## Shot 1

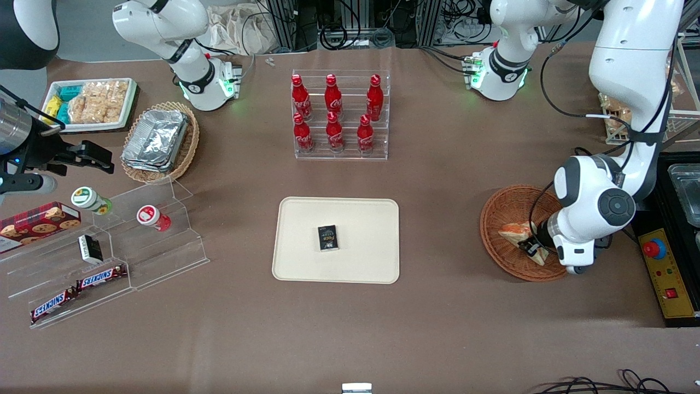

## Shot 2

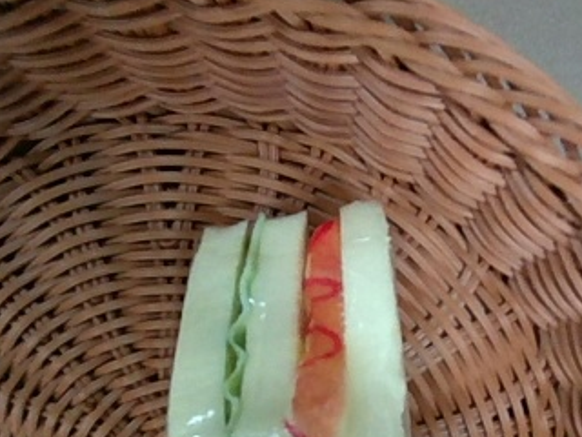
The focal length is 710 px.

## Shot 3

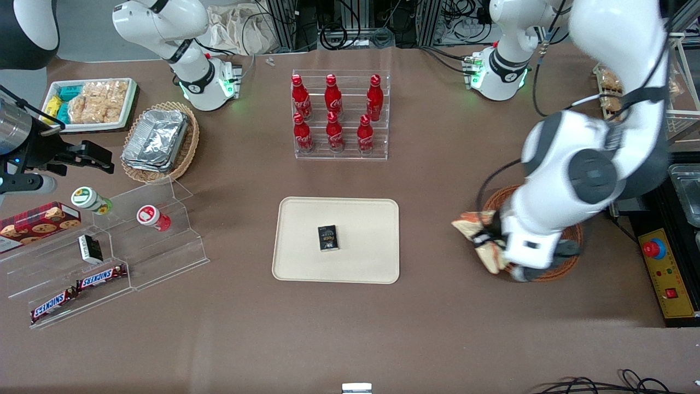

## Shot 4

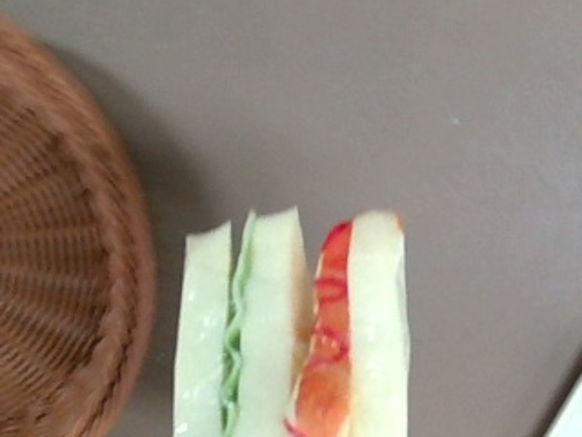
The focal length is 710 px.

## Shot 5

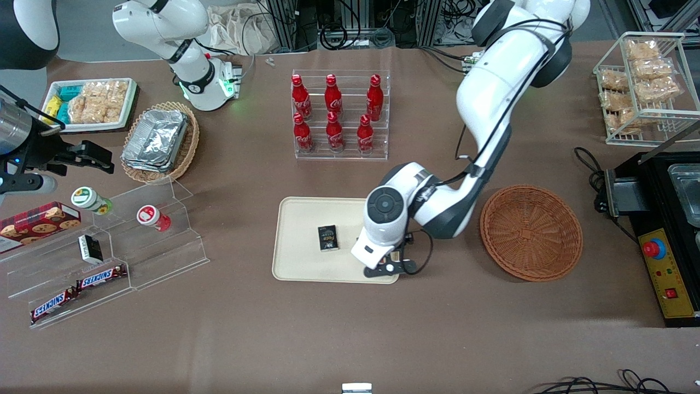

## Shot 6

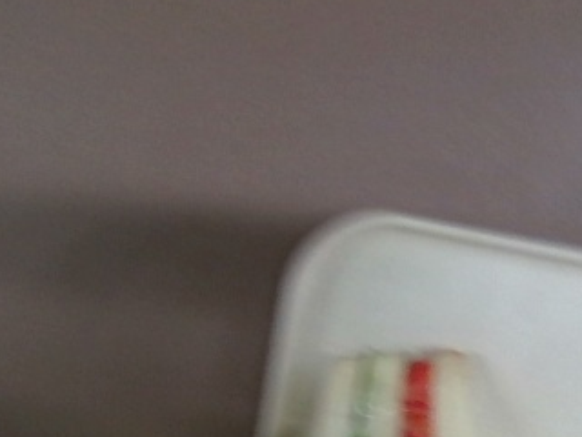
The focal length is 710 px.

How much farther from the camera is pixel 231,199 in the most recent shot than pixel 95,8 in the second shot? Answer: 10.1 centimeters.
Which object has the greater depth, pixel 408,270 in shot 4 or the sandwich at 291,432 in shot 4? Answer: Pixel 408,270 in shot 4.
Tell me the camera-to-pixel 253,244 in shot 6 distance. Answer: 26.2 centimeters.
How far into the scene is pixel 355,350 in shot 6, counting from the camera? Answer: 25.4 centimeters.
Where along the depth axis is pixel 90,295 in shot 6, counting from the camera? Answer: 27.2 centimeters.
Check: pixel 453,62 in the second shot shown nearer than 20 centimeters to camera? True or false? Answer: True.
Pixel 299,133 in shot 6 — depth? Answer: 25.8 centimeters.
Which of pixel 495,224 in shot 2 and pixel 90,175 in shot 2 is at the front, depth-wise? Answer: Pixel 495,224 in shot 2.
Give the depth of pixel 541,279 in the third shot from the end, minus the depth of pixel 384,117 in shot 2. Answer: 24.7 centimeters.
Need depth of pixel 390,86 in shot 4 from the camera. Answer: 41.4 centimeters.
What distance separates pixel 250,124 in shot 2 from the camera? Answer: 19.5 centimeters.
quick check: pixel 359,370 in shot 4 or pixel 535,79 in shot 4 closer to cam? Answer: Pixel 359,370 in shot 4.
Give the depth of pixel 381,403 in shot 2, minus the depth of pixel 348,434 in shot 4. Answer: 2.4 centimeters.
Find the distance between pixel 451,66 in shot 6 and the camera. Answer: 24.8 centimeters.
